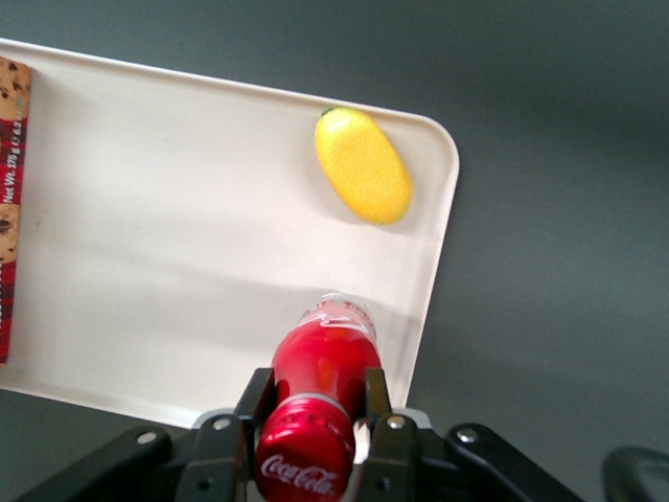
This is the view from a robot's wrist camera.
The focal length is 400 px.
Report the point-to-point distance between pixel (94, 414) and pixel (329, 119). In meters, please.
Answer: It comes to 0.308 m.
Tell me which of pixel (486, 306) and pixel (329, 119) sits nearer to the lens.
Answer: Pixel (329, 119) is closer to the camera.
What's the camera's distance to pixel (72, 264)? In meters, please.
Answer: Pixel (72, 264) sits about 0.314 m away.
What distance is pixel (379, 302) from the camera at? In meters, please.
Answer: Estimated at 0.309 m.
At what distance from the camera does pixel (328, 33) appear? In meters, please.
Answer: 0.283 m, roughly.
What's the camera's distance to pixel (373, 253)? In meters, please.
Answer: Approximately 0.304 m.
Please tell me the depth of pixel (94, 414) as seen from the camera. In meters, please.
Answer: Depth: 0.335 m.
